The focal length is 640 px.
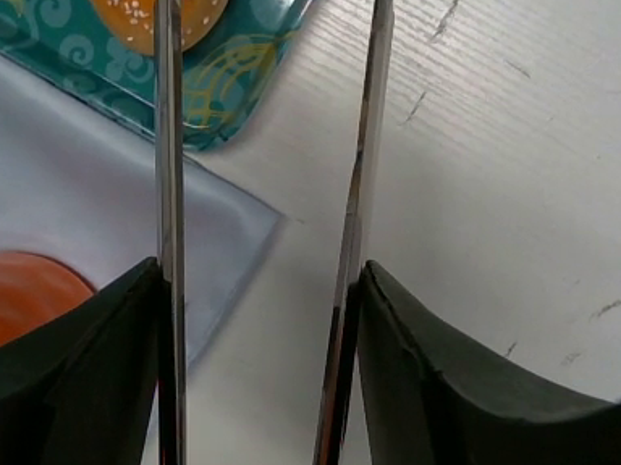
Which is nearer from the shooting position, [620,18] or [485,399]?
[485,399]

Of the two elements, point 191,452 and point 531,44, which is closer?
point 531,44

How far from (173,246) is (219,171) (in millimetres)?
33

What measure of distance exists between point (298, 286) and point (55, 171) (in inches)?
4.17

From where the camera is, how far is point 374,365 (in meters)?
0.120

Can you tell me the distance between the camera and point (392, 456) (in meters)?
0.101

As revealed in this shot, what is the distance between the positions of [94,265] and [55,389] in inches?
7.37

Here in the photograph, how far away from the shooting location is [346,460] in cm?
27.2

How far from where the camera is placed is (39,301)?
22.7 cm

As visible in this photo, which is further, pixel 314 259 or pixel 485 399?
pixel 314 259

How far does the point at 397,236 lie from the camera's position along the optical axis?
247 millimetres

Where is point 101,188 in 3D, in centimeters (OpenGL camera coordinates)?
(-8.2, 1.7, -24.3)

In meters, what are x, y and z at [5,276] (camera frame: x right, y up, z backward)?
(-0.111, -0.016, -0.228)

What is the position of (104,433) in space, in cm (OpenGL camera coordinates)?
(-3.2, -3.1, -9.9)

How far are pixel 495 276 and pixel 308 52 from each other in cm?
11.2

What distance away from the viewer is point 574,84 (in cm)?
22.9

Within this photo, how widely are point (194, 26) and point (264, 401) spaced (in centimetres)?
15.3

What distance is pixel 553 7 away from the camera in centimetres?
22.3

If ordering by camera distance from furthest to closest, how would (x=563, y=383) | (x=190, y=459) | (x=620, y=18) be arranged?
(x=190, y=459) > (x=563, y=383) > (x=620, y=18)

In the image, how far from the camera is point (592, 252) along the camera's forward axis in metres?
0.243

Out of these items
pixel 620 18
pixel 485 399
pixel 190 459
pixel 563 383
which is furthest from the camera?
pixel 190 459

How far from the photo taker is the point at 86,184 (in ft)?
0.801
